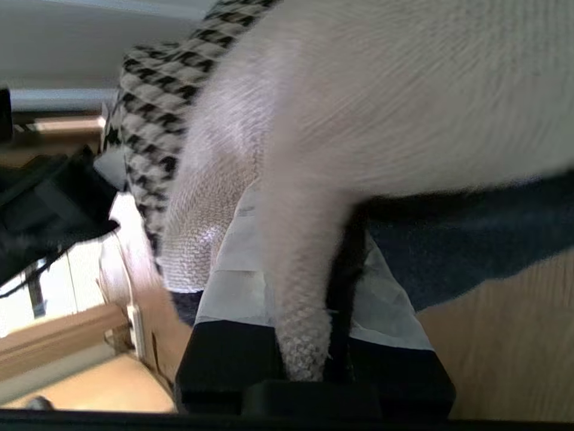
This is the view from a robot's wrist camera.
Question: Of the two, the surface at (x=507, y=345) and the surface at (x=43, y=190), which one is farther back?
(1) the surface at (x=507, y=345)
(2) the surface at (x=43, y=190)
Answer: 1

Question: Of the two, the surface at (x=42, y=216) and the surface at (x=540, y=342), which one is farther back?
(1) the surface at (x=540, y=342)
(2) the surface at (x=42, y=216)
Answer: 1

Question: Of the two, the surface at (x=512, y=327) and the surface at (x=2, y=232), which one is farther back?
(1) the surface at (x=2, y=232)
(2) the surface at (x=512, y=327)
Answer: 2

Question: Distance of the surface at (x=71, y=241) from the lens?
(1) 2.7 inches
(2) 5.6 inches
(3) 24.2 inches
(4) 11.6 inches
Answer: 4

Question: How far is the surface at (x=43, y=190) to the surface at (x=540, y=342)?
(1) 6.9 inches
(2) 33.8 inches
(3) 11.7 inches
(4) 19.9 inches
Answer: 4

